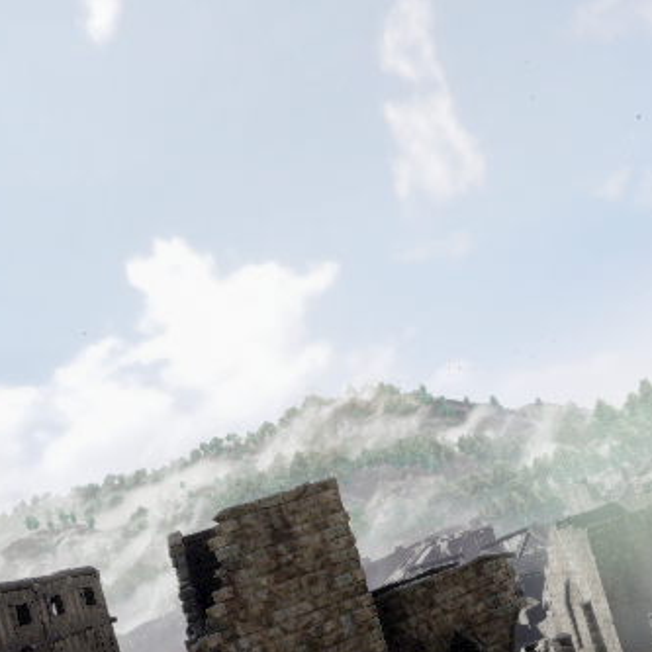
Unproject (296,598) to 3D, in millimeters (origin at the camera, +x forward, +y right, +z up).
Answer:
(20472, -906, -9263)

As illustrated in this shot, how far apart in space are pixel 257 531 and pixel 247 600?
7.26 ft

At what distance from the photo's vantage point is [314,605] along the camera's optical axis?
67.0 feet

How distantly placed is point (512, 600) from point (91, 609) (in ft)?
73.3

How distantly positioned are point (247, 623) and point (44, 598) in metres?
15.7

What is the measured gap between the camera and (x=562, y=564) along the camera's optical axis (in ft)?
108

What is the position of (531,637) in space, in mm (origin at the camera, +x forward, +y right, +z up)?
(37132, 13423, -20695)

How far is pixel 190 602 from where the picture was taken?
23.4 meters

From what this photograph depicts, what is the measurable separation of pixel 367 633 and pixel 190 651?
5576 millimetres

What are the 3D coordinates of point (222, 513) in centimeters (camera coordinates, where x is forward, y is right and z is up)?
(2126, -330, -648)

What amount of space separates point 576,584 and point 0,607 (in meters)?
28.2

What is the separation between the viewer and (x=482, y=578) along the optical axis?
73.7ft

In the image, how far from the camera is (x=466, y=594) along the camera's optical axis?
72.7 feet

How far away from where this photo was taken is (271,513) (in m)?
21.5

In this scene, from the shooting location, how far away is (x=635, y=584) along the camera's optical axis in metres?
29.9

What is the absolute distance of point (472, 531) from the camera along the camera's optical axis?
6314 cm

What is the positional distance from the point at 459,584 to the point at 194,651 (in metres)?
9.47

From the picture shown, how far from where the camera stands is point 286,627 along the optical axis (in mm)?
20085
